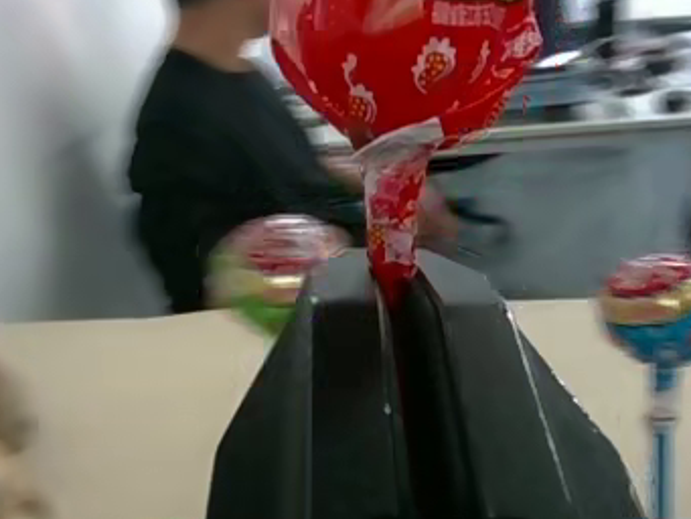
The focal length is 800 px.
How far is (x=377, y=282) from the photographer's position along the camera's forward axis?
86 mm

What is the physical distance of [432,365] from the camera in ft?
0.238

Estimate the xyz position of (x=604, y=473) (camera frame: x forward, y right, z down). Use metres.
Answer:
(0.064, 0.021, 0.017)

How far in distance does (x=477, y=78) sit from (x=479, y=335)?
2.8cm

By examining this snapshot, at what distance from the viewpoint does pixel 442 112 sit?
0.083 m

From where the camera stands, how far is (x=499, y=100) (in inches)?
3.35

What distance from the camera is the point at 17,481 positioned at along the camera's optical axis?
0.471m

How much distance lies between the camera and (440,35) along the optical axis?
82mm

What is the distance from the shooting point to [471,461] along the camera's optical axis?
63mm

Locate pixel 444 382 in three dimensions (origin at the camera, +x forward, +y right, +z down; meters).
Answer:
(0.069, 0.009, 0.011)

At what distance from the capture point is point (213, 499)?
0.210ft

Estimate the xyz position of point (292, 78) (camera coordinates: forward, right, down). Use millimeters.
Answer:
(90, -6, -21)

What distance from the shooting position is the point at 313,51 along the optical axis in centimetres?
8.6

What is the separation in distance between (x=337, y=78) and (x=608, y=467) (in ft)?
0.156
